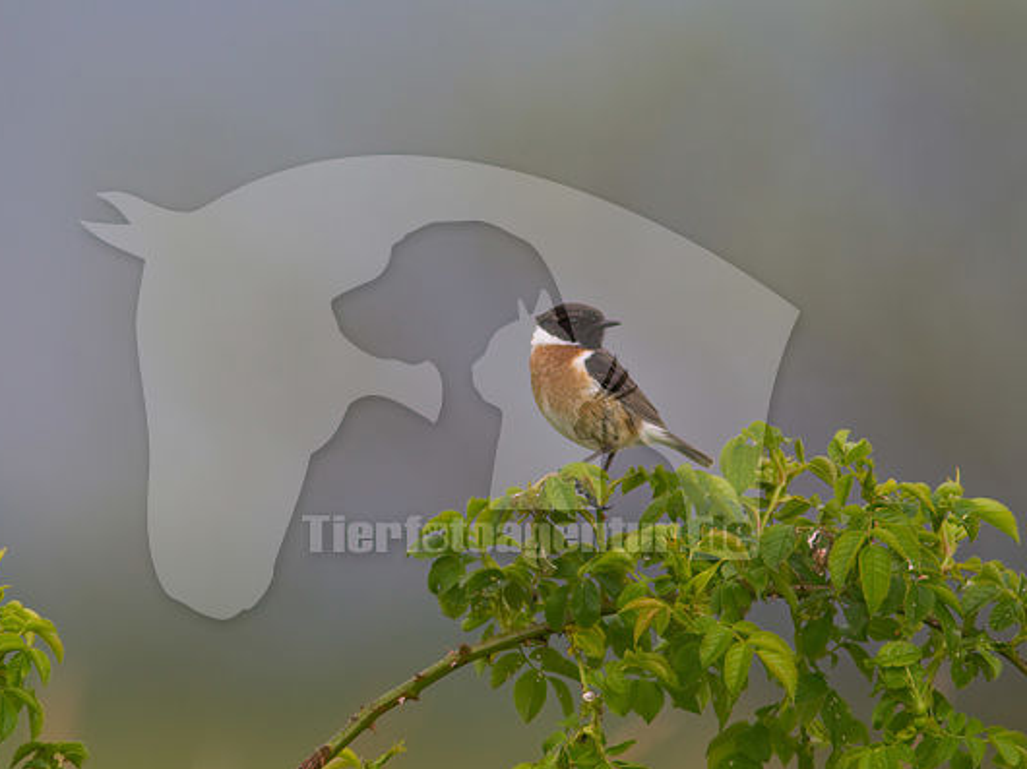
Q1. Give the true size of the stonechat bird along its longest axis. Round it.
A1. It's about 0.12 metres long.

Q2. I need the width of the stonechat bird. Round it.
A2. Looks like 0.05 metres.

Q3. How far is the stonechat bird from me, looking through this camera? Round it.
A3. Approximately 0.85 metres.

